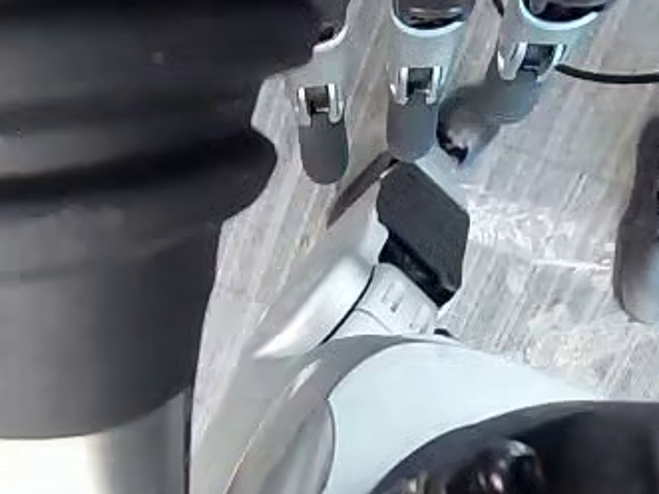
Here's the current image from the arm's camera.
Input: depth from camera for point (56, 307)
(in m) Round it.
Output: ~0.05 m
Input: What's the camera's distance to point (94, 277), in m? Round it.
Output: ~0.05 m
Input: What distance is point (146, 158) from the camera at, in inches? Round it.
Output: ~2 in
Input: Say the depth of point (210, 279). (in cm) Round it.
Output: ~7 cm
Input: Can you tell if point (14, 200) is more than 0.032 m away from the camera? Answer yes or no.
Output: yes
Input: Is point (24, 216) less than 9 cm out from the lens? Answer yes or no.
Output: yes
